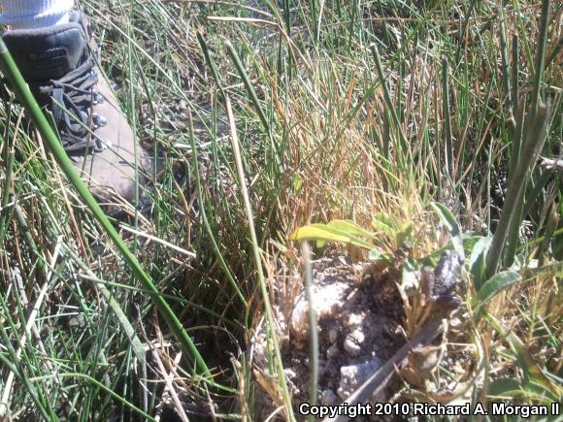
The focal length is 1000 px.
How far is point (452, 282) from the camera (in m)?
0.867
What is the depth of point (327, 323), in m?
0.919
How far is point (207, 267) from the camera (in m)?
1.062
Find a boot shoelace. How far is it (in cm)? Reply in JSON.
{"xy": [76, 109], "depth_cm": 133.3}
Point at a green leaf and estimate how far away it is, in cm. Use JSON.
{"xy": [333, 234], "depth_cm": 92.6}
